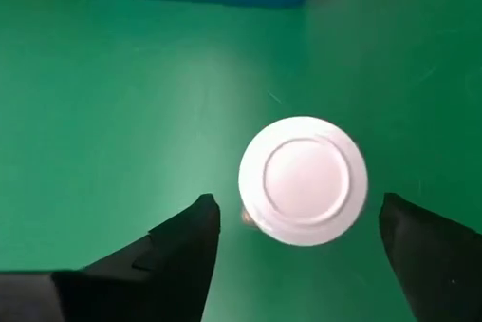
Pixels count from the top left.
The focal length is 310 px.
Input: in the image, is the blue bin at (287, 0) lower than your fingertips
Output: No.
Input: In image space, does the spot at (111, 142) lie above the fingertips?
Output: Yes.
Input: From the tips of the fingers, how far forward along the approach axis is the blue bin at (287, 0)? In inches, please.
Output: Estimated 6.7 inches.
